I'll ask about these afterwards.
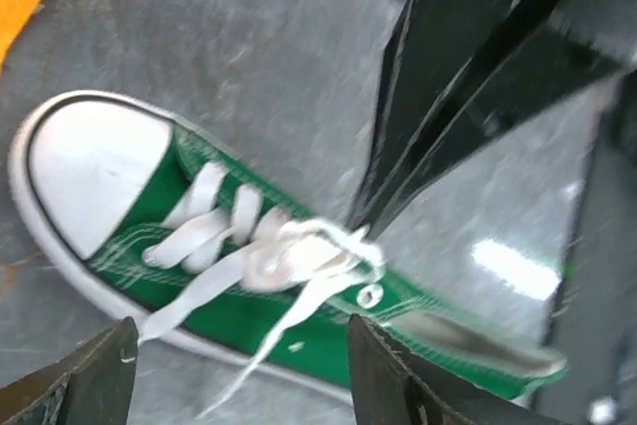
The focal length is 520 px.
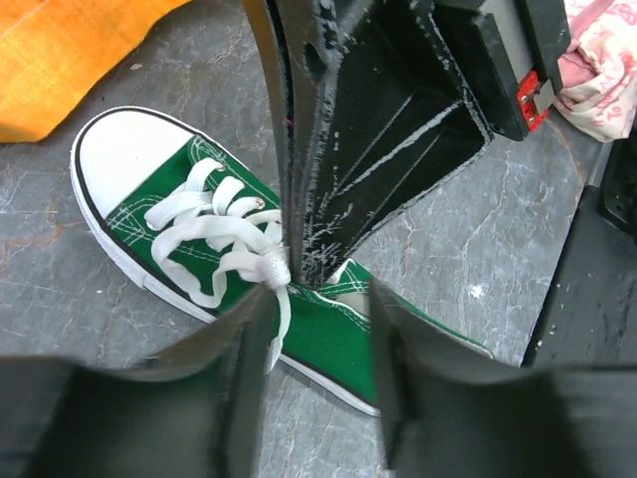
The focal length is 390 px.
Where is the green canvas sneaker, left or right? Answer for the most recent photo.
left
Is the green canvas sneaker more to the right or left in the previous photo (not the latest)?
left
